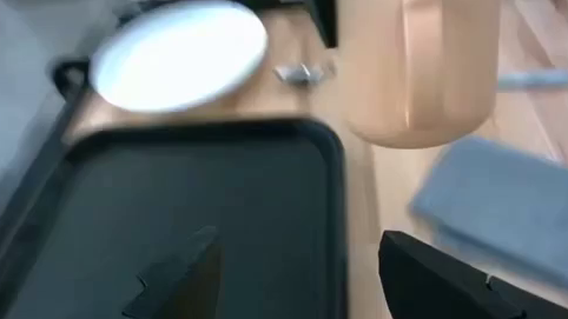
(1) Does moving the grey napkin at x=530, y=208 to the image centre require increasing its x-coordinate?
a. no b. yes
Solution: a
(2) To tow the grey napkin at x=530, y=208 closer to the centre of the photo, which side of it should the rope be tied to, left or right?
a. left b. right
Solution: a
